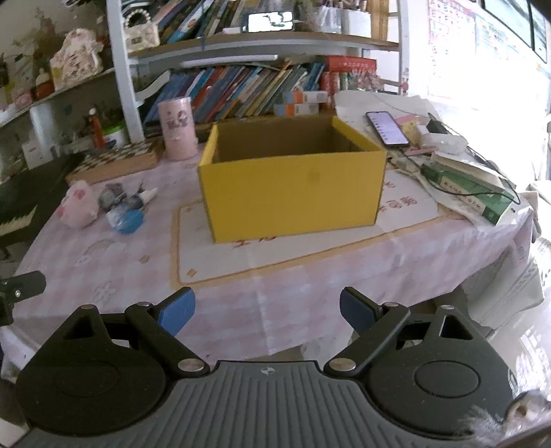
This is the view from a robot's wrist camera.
is the spot at column 320, row 170 closer than 14 cm to the camera
Answer:
no
is the phone at column 387, row 127 closer than 80 cm to the camera
Answer:
yes
is the open yellow cardboard box at column 293, row 186 closer than 10 cm to the camera
Answer:
no
is the plush toy at column 79, row 203 closer than 22 cm to the camera
Answer:
no
is the spot at column 237, row 353 closer than 20 cm to the camera
Answer:
no
is the spot at column 382, row 120 closer than 100 cm to the camera
Answer:
yes
So how far away from us is the spot at column 221, row 29 in this picture? Measure in cm. Roughly is fine. Just the number.
Answer:
63
Please compute the straight-line distance between the plush toy at column 79, row 203 and the open yellow cardboard box at column 293, row 186. Measure in cm. Roughly is fine. Just the number.
Answer:
38
